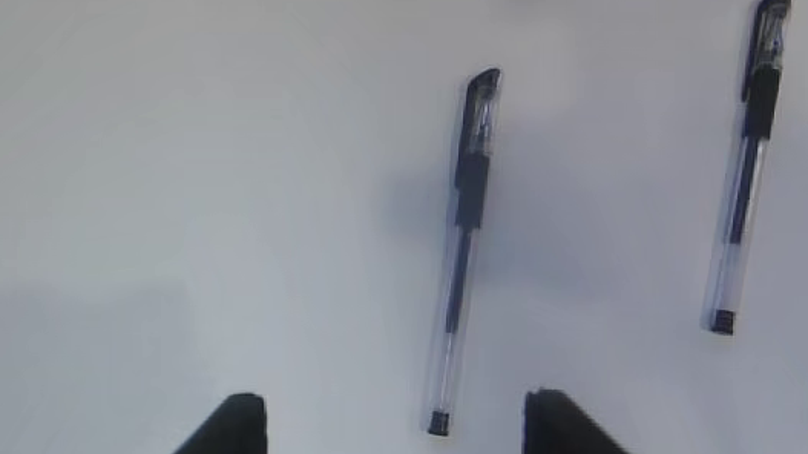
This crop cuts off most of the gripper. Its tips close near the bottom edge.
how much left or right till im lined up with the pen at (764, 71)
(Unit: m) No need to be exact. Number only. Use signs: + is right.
+0.16
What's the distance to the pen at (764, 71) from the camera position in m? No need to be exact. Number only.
0.32
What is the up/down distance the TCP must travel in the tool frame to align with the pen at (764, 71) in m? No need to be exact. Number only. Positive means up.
+0.03
